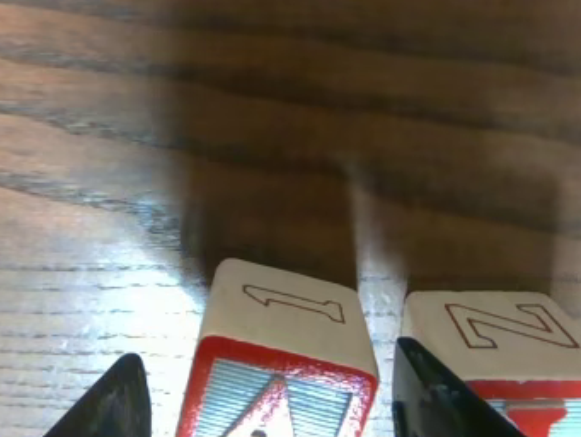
<question>Can you measure the spot at (517,28) to the spot at (472,82)? Give it in cm.</question>
<answer>1.2 centimeters.</answer>
<question>Can you measure the spot at (135,287) to the spot at (80,120)? Give it in cm.</question>
<answer>3.6 centimeters.</answer>
<question>Can you measure the spot at (419,89) to the spot at (31,132)? Give it in cm.</question>
<answer>7.5 centimeters.</answer>
<question>How far does the spot at (135,287) lie from the point of view of this shot? Give it in cm.</question>
<answer>11.6 centimeters.</answer>
<question>Estimate how far from the lens the spot at (80,120) is. Give it in cm.</question>
<answer>10.4 centimeters.</answer>
<question>The spot at (438,161) is how far from the camera? Give it in cm.</question>
<answer>10.8 centimeters.</answer>
<question>Compute the depth of the spot at (31,132) in camera coordinates. Give it in cm.</question>
<answer>10.5 centimeters.</answer>
